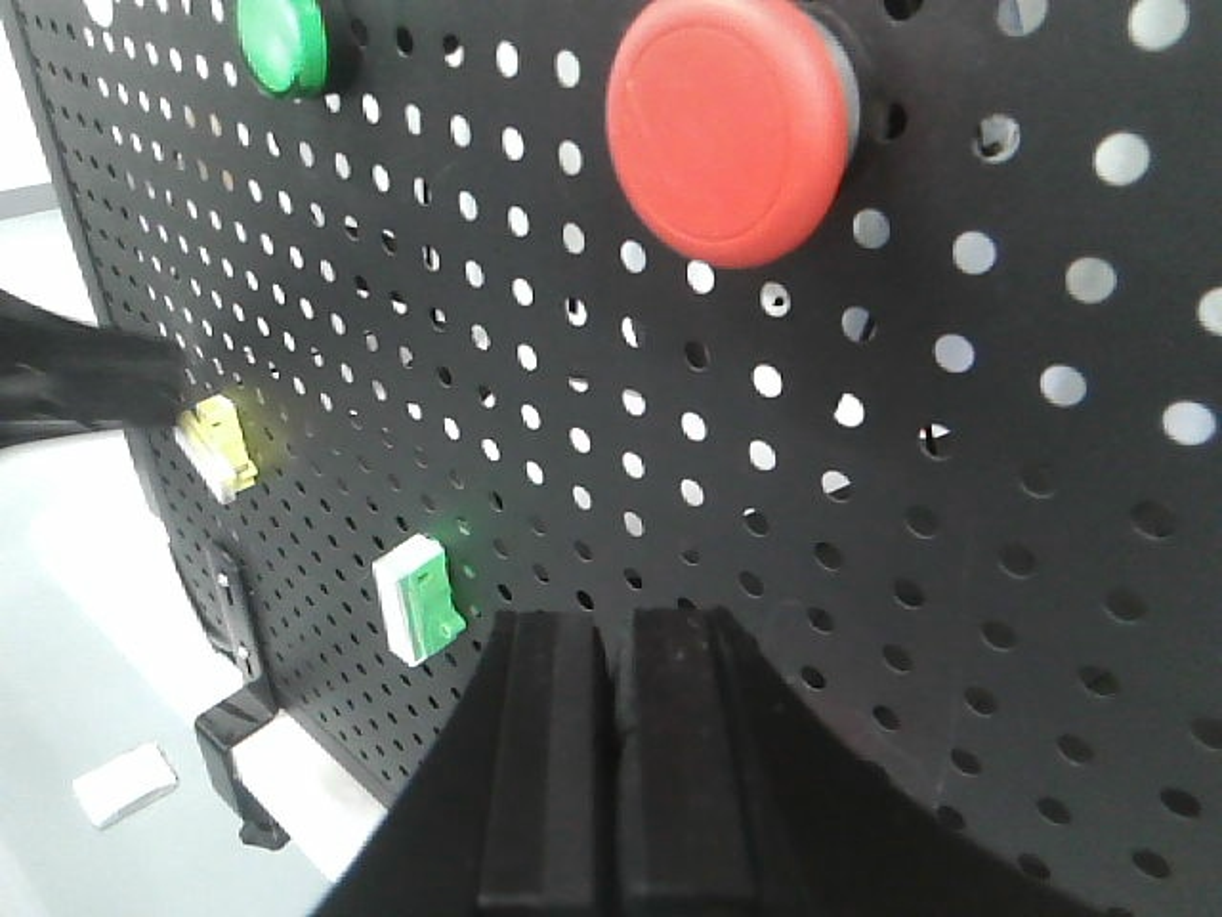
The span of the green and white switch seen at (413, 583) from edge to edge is 2.1 cm.
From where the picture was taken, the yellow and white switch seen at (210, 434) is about 35.9 cm away.
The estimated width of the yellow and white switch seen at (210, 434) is 2.2 cm.
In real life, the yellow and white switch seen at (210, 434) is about 3.7 cm long.
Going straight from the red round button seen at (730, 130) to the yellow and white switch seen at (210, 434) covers 28.0 cm.
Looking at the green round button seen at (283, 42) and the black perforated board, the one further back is the green round button.
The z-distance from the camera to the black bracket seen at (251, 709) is 47.3 cm.
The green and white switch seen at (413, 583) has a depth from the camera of 28.1 cm.
